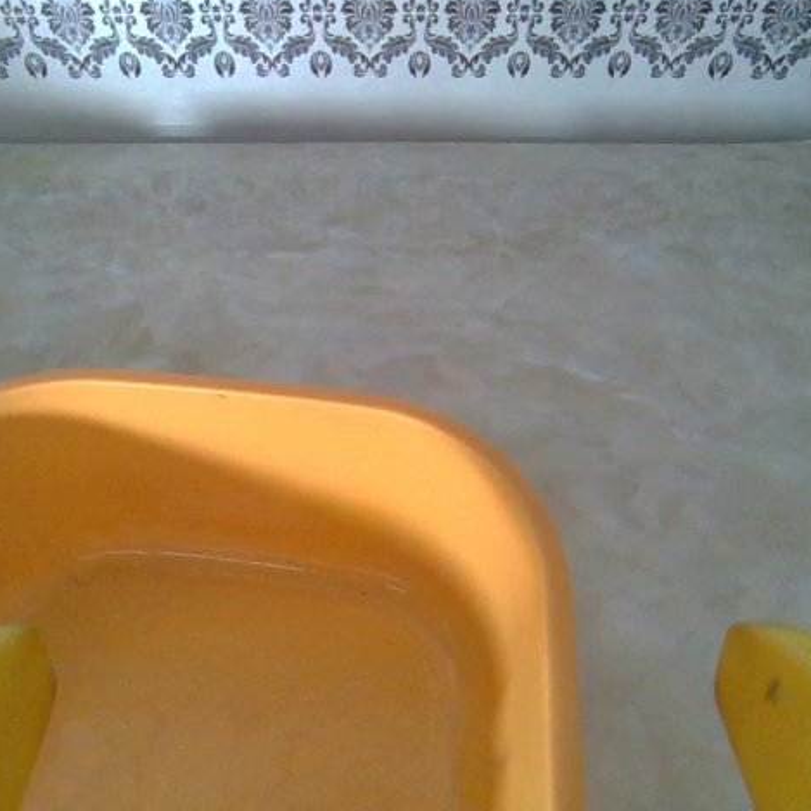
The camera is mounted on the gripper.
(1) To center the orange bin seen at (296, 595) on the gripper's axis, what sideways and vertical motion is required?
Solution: It's 25 mm left and 63 mm down.
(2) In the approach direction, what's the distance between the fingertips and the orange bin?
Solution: Approximately 84 mm.
